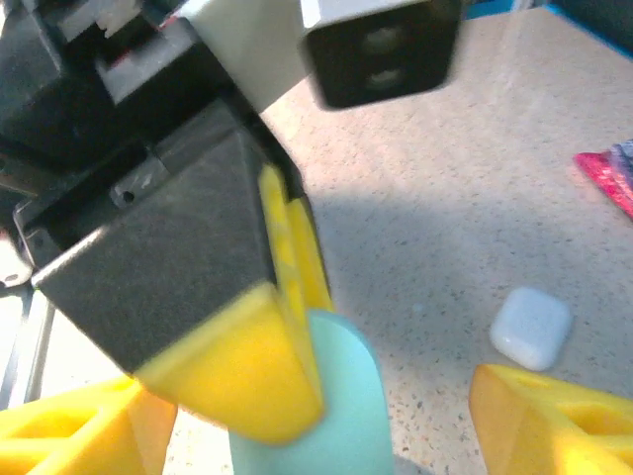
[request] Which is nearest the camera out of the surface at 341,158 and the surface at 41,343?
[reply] surface at 41,343
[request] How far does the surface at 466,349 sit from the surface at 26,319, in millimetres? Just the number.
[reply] 346
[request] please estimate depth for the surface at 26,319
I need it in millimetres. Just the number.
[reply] 311
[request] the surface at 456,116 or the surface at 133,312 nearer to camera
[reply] surface at 133,312
